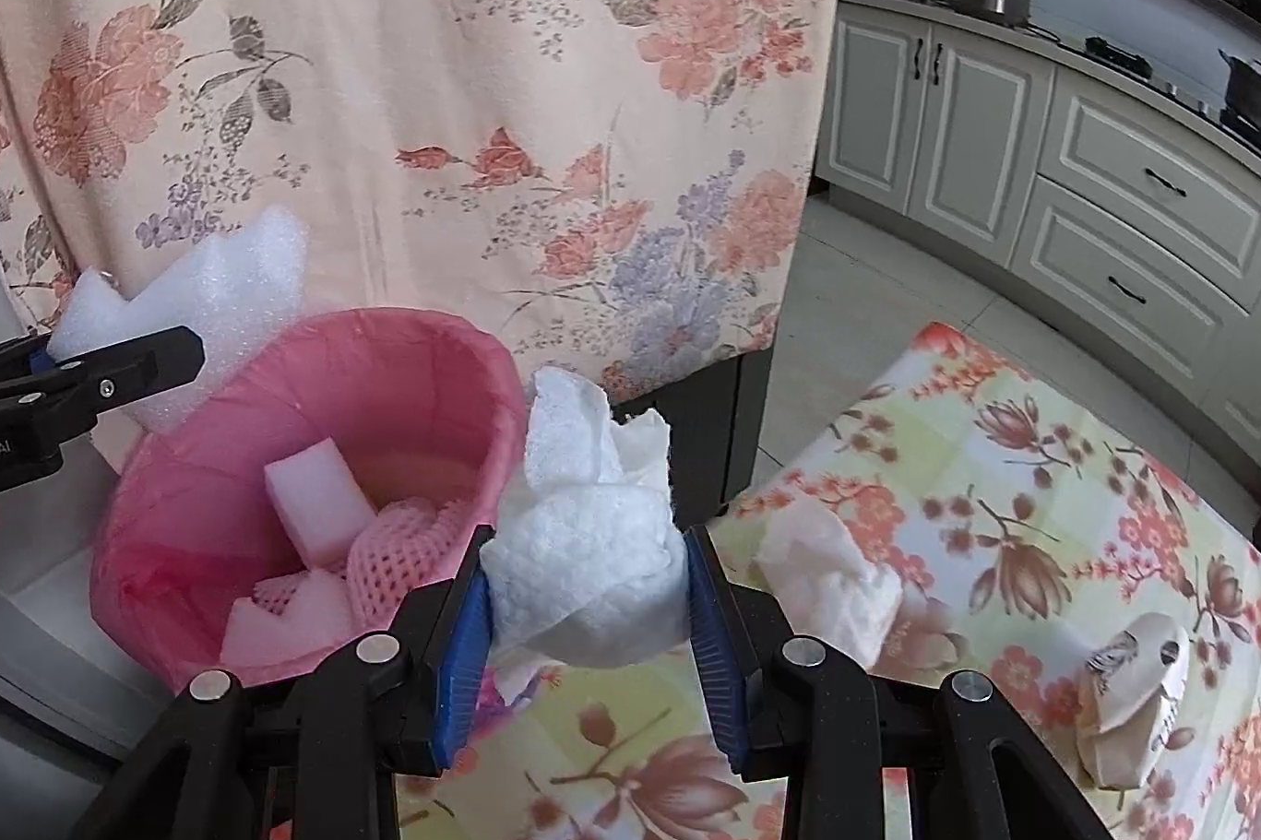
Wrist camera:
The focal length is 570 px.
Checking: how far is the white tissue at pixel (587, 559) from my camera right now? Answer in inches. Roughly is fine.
4 in

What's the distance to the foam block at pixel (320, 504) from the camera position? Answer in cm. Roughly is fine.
32 cm

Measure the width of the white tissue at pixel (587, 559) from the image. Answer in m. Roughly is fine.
0.03 m

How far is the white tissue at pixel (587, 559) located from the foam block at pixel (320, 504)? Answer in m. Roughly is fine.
0.28 m

